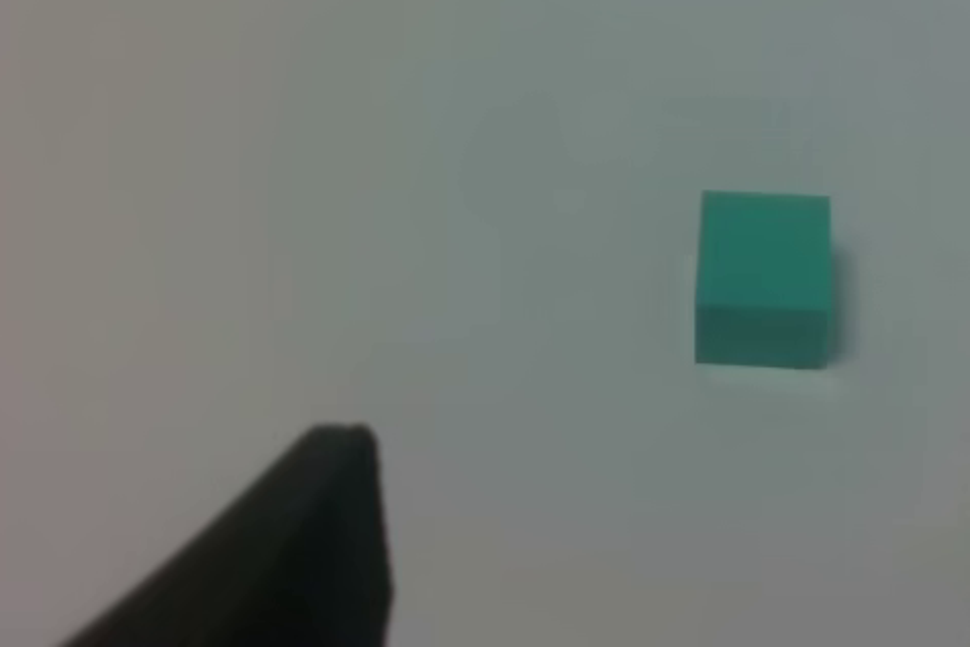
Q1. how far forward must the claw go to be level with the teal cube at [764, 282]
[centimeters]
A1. 22.5

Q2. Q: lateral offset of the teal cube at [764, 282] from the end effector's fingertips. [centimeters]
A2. 4.3 right

